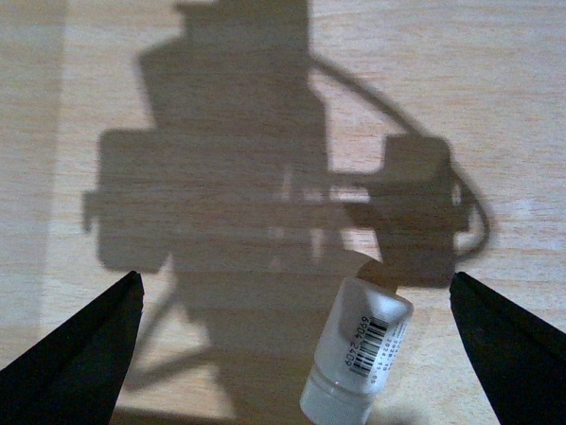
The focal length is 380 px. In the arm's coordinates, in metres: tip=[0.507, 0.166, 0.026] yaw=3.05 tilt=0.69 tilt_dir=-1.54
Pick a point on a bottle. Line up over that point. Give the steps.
Bottle: pixel (358, 350)
Where the gripper would land: (295, 278)
Error right in the picture ≈ 0.020 m
Error up in the picture ≈ -0.020 m
Picture right, in the arm's axes = (cos(yaw), sin(yaw)) = (cos(3.05), sin(3.05)) = (-0.996, 0.091)
Picture up, in the arm's axes = (-sin(yaw), cos(yaw)) = (-0.091, -0.996)
Move = error right · picture right + error up · picture up = 0.020 · (-0.996, 0.091) + (-0.020) · (-0.091, -0.996) = (-0.018, 0.022) m
New position = tip + move = (0.507, 0.166) + (-0.018, 0.022) = (0.489, 0.188) m
Distance to move = √((-0.018)² + 0.022²) = 0.028 m
Lined up before moving (within 0.02 m)? 0.028 ≥ 0.02, so no
